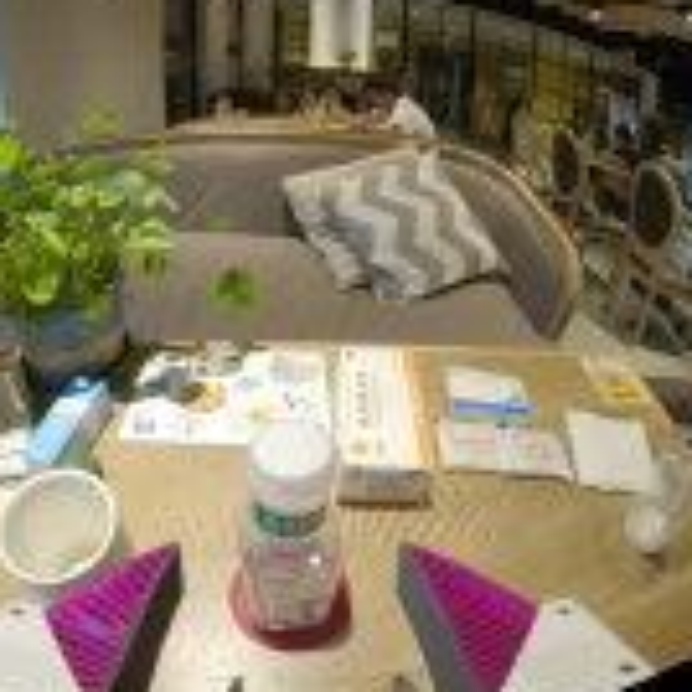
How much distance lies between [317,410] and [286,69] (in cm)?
442.7

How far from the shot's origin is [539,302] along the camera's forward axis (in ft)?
3.61

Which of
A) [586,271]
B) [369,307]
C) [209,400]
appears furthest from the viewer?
[586,271]

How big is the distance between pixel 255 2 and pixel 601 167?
14.774 feet

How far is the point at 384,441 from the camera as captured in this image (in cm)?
36.1

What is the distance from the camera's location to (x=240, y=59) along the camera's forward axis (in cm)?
473.7

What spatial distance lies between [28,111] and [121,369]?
164.1 centimetres

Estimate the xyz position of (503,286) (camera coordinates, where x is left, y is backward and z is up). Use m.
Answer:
(-0.448, -1.219, 0.172)

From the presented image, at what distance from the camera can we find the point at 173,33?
292.5 cm

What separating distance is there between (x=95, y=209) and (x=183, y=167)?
1051 mm

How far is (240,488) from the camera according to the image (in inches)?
14.50

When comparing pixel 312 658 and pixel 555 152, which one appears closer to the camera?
pixel 312 658

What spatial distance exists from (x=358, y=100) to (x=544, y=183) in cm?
156.7

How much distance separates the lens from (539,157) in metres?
3.17

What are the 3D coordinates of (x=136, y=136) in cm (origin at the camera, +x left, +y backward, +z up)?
(66.9, -127.3, 71.6)

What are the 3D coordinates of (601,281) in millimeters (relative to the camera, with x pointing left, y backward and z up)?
(-1847, -2840, 489)

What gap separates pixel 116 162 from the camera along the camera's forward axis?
1.26 m

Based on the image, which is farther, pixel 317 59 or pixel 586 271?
pixel 317 59

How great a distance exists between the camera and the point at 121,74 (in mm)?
2070

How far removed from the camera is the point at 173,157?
125.4 centimetres

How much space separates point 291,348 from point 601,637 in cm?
48.8

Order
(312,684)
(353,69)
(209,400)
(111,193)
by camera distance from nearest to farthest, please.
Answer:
(312,684), (111,193), (209,400), (353,69)

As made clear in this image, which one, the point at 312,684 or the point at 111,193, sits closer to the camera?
the point at 312,684
